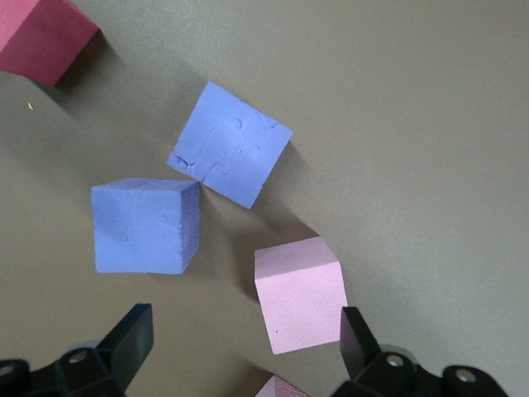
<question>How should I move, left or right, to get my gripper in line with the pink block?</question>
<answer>right</answer>
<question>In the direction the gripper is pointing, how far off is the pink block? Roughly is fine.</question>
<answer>approx. 2 inches</answer>
